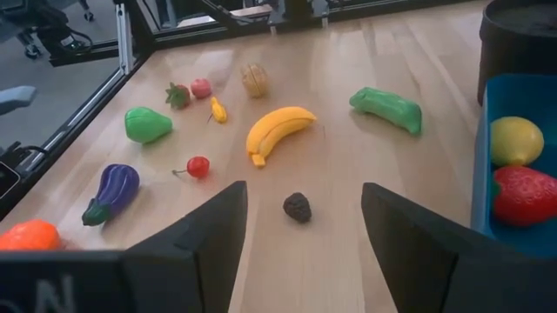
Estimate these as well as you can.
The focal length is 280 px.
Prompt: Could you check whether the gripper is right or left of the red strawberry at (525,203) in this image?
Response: Left

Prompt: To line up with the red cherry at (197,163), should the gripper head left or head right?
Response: Left

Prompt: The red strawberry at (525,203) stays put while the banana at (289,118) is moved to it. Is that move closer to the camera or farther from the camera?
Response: Closer

